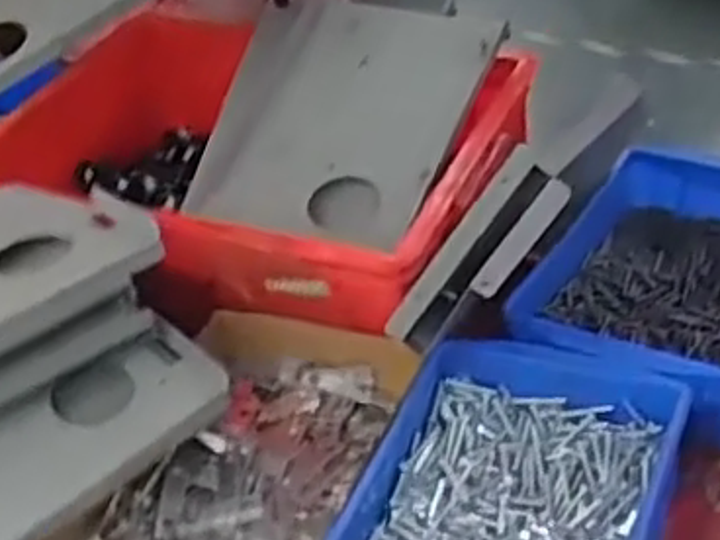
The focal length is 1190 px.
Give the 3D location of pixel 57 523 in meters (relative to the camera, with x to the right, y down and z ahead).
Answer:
(-0.186, 0.156, 0.738)

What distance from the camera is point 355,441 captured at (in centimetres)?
80.6

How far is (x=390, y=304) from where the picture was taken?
813 mm

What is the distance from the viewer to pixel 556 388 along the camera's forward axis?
78.9 cm

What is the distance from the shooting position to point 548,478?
0.76 meters

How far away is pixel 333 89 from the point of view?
0.96 m

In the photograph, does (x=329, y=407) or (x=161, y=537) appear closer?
(x=161, y=537)

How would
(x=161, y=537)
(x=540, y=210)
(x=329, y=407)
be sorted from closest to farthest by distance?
(x=540, y=210), (x=161, y=537), (x=329, y=407)

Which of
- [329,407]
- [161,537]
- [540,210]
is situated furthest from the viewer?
[329,407]

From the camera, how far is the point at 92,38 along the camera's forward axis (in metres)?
1.01

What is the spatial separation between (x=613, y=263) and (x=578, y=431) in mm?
195

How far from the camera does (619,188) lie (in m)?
0.96

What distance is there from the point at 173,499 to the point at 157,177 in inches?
14.74

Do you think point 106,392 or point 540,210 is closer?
point 540,210

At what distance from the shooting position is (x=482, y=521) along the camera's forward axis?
28.63 inches

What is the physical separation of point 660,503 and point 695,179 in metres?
0.34

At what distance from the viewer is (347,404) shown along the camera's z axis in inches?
33.34

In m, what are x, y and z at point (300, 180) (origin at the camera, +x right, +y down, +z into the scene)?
(-0.048, -0.072, 0.960)

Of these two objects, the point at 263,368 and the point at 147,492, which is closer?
the point at 147,492

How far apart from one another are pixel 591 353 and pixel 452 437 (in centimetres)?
10.9

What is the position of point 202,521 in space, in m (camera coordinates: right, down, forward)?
(-0.102, 0.163, 0.774)

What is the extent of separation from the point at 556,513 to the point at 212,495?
0.23 metres

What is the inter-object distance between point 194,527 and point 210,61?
491 millimetres
